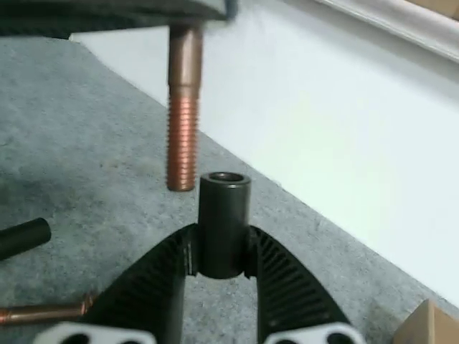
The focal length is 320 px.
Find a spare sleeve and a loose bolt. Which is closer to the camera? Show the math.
Spare sleeve: pixel (21, 239), depth ~ 20.6 cm
Loose bolt: pixel (43, 314), depth ~ 17.6 cm
Compare the depths: 17.6 < 20.6
Closer to the camera: loose bolt
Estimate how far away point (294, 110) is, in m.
0.444
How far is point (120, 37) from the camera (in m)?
0.570
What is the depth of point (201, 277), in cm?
25.4
